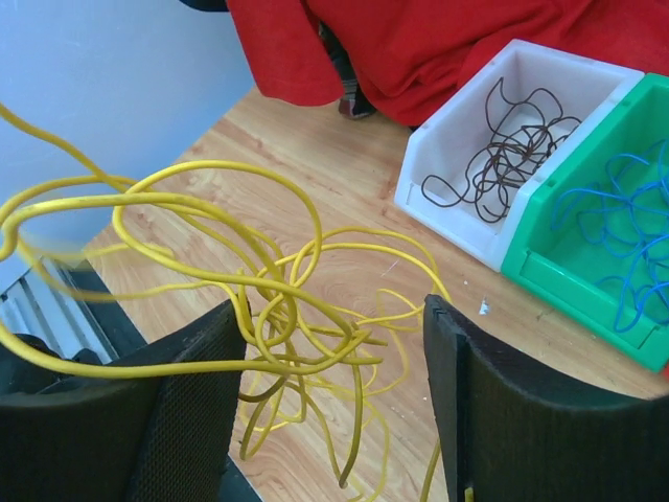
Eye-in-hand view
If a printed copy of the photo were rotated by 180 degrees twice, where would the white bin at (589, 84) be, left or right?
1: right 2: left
1
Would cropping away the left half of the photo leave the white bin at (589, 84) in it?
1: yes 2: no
1
